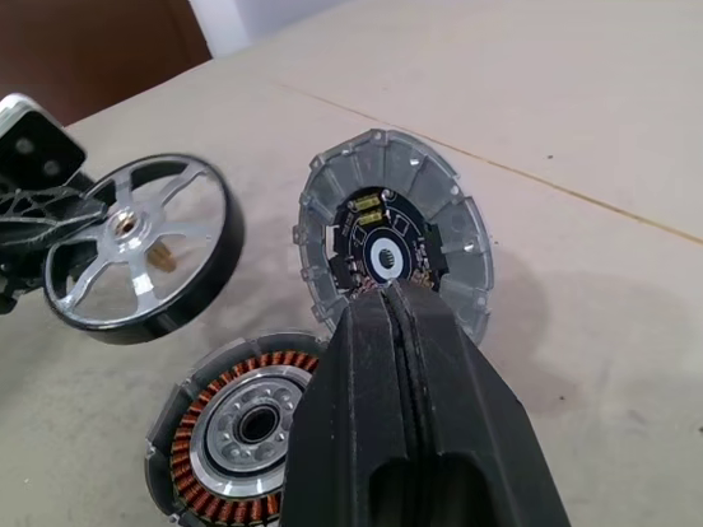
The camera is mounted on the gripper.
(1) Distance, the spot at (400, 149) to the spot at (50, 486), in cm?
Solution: about 22.5 centimetres
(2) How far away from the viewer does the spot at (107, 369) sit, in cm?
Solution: about 28.8 centimetres
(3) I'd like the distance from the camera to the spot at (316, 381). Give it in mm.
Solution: about 70 millimetres
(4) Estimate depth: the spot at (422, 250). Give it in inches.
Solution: about 6.6 inches
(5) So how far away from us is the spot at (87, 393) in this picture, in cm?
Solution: about 27.6 centimetres
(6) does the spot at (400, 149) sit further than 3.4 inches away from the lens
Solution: yes
